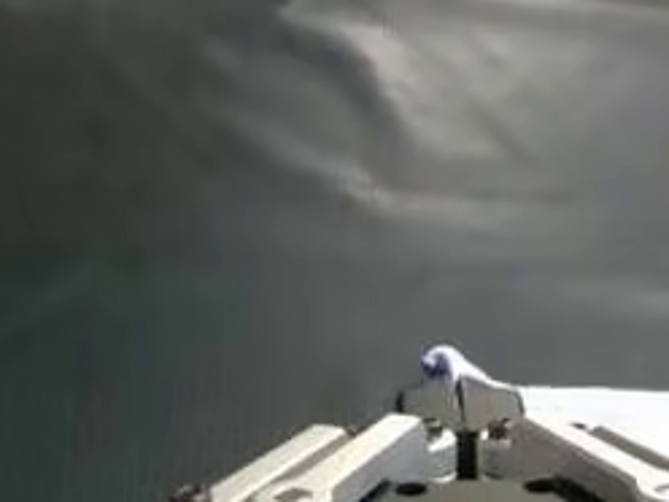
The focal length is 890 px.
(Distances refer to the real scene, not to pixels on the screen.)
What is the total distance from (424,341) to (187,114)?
0.405 ft

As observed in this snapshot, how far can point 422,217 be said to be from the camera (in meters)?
0.292

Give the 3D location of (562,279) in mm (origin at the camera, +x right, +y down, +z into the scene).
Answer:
(73, 9, 277)

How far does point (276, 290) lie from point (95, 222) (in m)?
0.060

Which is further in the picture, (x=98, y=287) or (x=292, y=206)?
(x=292, y=206)

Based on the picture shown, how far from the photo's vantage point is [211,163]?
0.986ft

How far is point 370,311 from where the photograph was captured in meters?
0.261

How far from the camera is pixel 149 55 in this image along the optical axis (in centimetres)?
34.0

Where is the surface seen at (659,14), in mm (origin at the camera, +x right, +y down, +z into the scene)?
(156, -113, 406)

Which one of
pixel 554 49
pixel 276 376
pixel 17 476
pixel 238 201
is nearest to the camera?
pixel 17 476

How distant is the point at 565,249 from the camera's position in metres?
0.287

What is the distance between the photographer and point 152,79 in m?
0.330

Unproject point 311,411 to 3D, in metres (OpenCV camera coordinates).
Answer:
(-0.005, 0.041, 0.235)

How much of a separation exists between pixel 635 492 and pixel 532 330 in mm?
98

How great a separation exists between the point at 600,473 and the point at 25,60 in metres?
0.252

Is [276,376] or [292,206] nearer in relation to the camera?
[276,376]

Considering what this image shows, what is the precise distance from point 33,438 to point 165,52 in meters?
0.169

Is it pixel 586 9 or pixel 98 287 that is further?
pixel 586 9

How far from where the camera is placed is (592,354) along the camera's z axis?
0.257 m

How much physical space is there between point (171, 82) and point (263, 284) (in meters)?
0.105

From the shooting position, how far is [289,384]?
0.241 metres

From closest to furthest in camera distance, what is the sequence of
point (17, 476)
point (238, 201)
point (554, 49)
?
point (17, 476) < point (238, 201) < point (554, 49)

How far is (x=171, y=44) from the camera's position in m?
0.347
